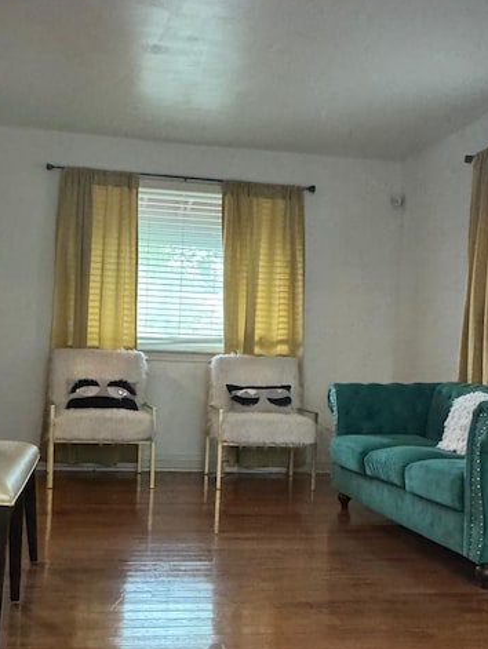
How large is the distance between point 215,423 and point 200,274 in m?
1.21

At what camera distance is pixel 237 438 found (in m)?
4.87

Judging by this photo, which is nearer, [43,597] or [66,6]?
[43,597]

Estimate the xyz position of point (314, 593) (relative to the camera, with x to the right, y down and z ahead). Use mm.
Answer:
(262, 994, 2763)

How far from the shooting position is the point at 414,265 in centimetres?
590

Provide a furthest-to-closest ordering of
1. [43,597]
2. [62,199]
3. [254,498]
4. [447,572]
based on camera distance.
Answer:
1. [62,199]
2. [254,498]
3. [447,572]
4. [43,597]

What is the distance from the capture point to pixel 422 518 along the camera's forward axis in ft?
10.8

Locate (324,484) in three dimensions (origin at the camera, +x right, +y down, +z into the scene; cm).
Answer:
(57, 114, 537)

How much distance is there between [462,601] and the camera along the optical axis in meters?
2.73

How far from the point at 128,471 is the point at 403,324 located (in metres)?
2.42

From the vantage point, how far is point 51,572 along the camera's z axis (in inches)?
114

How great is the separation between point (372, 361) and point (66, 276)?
2467mm

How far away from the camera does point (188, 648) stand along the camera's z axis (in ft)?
7.13

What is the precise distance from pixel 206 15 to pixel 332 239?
106 inches

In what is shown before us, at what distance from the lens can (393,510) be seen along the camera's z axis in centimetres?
359

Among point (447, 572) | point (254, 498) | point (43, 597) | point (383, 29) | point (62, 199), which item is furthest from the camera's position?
point (62, 199)

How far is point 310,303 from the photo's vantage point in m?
6.03

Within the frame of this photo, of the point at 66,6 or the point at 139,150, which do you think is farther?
the point at 139,150

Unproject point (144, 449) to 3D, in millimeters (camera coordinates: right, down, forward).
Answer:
(-749, 944, 5684)

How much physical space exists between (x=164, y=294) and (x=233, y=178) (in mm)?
1031

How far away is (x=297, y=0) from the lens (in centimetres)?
346

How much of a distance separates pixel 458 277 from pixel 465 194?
1.79 ft

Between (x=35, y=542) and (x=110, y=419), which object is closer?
(x=35, y=542)
